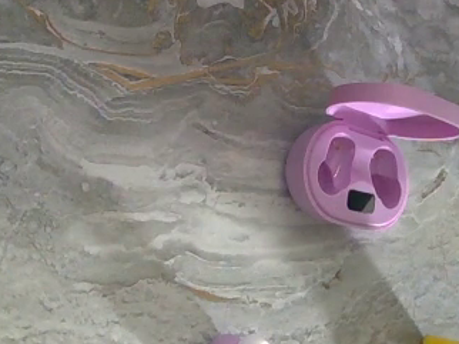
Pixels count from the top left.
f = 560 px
<question>What direction should the gripper shift laterally to get farther from the pink charging case at (347, 174)? Answer in JSON.</question>
<answer>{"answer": "left"}</answer>
<question>moving the gripper 2 inches forward: do the fingertips end up short of the pink charging case at (347, 174)? Answer in JSON.</question>
<answer>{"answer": true}</answer>
